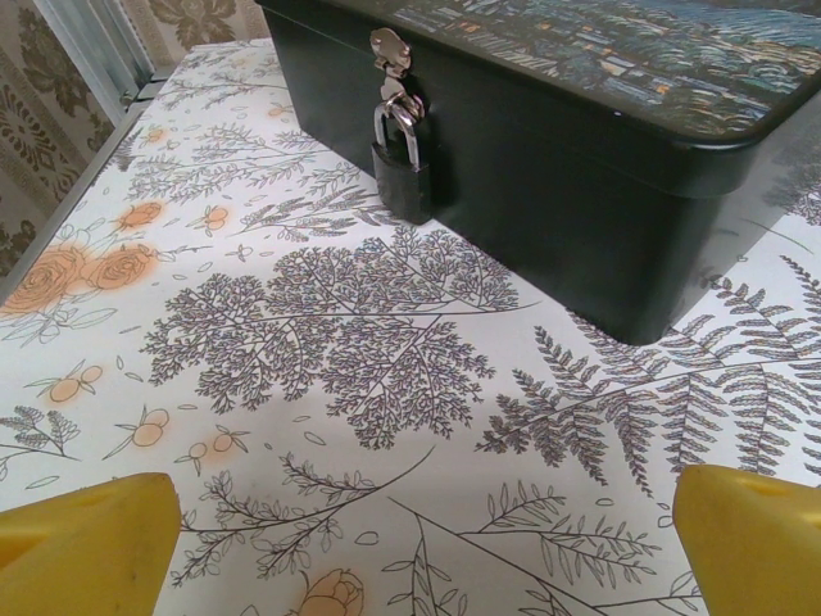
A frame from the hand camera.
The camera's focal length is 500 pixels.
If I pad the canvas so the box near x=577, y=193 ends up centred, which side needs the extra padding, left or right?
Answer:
right
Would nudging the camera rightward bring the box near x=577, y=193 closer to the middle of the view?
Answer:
yes
